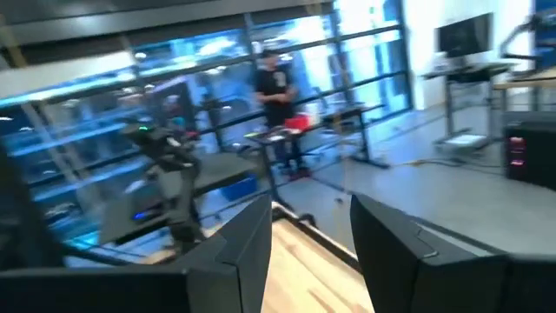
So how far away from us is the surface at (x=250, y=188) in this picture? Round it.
3.6 metres
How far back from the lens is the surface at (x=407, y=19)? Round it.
4.7 metres
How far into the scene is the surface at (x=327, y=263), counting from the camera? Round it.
0.8 metres
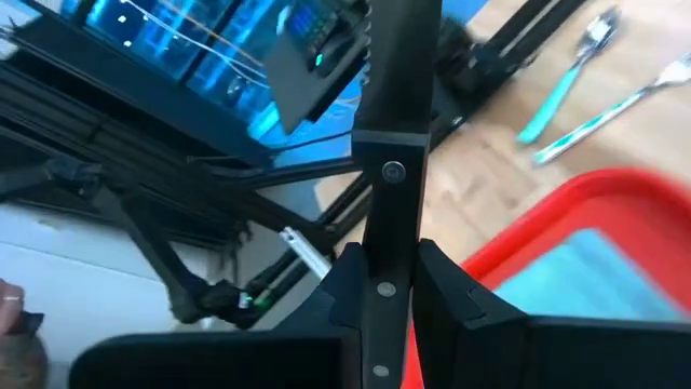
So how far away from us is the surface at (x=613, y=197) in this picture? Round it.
0.4 metres
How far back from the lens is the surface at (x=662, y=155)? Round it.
0.3 metres
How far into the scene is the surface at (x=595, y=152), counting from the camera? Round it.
0.4 metres
